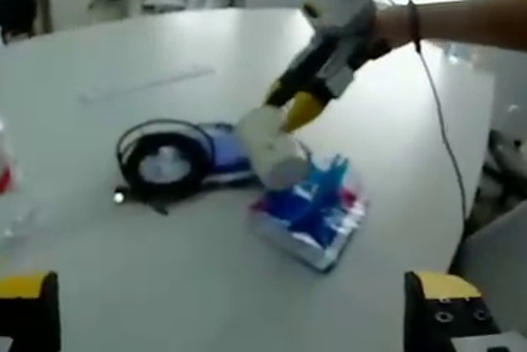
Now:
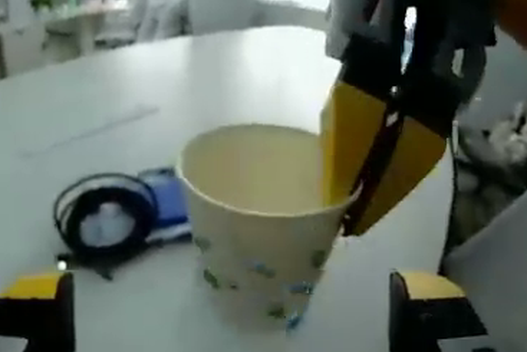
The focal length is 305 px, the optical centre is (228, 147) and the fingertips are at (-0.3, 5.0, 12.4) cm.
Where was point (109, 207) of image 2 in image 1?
[168, 151]
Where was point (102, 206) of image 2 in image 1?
[161, 149]
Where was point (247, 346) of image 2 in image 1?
[283, 292]
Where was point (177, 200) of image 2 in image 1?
[232, 151]
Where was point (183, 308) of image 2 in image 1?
[231, 246]
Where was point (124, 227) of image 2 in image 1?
[181, 169]
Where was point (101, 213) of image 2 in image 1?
[160, 155]
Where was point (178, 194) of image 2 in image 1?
[234, 146]
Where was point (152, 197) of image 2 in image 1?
[210, 145]
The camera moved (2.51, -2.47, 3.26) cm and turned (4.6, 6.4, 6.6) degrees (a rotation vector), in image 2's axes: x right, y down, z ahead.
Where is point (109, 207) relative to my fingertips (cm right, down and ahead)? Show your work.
In image 1: (168, 151)
Lens distortion: too large to triangulate
Depth by eye: about 33.6 cm
Right of the camera: about -14.0 cm
Down from the camera: about 7.1 cm
Offset = (right, down, depth) - fingertips = (-14.0, 7.1, 33.6) - (-0.3, 5.0, 12.4) = (-13.7, 2.1, 21.2) cm
Between the fingers? no
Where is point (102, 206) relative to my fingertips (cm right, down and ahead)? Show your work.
In image 1: (161, 149)
Lens distortion: too large to triangulate
Depth by eye: about 33.5 cm
Right of the camera: about -14.9 cm
Down from the camera: about 7.0 cm
Offset = (right, down, depth) - fingertips = (-14.9, 7.0, 33.5) - (-0.3, 5.0, 12.4) = (-14.6, 2.0, 21.1) cm
Between the fingers? no
